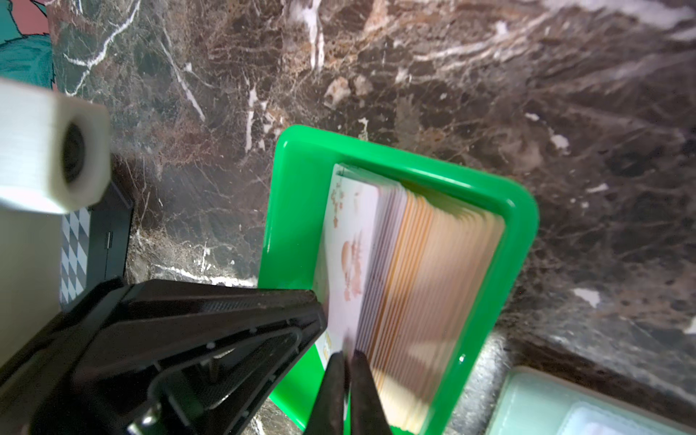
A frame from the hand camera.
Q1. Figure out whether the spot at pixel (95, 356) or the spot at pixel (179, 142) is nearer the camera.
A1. The spot at pixel (95, 356).

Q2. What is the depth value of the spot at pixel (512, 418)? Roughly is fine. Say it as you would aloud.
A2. One hundred millimetres.

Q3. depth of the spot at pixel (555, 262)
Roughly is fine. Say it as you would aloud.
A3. Ninety-five millimetres.

